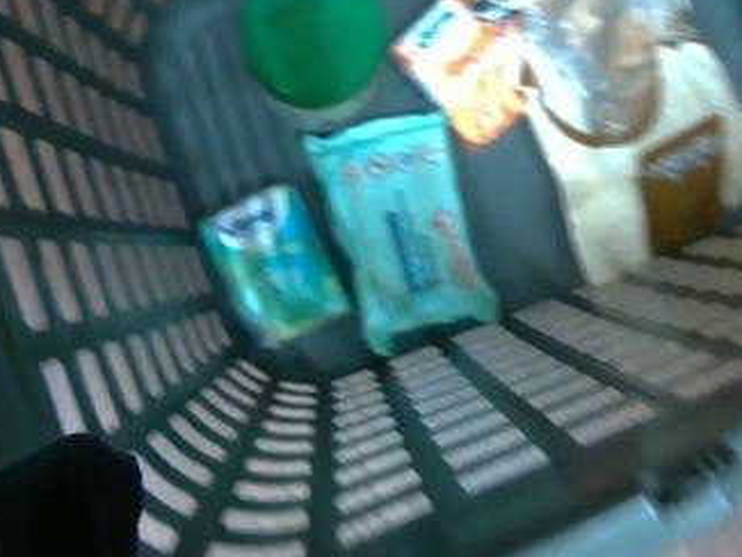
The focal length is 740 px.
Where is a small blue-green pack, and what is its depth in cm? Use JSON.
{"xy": [261, 240], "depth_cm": 38.2}
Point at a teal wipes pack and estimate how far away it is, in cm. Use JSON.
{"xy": [382, 163], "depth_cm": 40.4}
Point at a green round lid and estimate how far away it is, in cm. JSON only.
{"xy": [311, 23], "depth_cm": 33.9}
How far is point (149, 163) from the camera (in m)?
0.357
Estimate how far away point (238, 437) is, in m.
0.289
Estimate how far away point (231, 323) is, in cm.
38.2
